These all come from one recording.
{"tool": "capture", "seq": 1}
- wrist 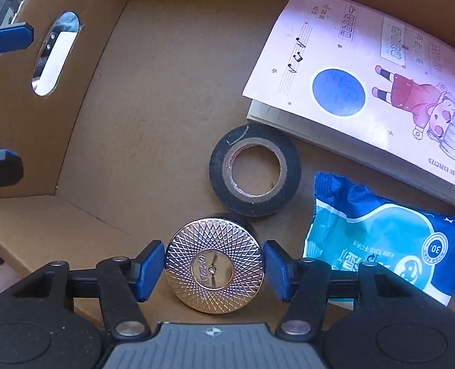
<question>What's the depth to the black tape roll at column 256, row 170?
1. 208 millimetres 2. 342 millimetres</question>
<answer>1</answer>
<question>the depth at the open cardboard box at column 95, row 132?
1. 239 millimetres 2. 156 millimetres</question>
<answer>1</answer>
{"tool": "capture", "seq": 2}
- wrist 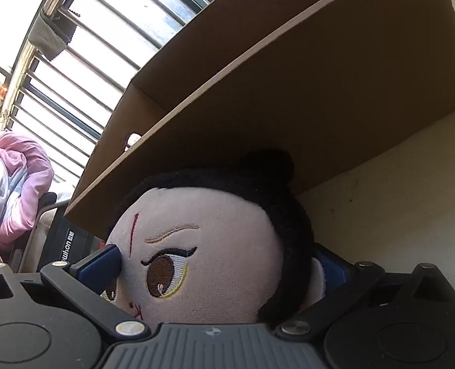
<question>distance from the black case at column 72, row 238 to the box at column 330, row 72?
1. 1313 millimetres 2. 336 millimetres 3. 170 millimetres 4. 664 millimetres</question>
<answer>4</answer>
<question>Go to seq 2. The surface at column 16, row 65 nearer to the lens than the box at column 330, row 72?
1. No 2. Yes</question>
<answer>1</answer>
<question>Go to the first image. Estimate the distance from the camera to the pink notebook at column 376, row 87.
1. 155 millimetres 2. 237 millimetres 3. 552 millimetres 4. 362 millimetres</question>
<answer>1</answer>
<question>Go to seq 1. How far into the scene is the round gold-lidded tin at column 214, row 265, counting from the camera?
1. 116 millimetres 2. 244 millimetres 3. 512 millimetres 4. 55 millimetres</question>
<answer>1</answer>
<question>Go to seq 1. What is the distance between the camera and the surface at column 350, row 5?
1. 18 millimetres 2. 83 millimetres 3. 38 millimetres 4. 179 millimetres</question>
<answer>4</answer>
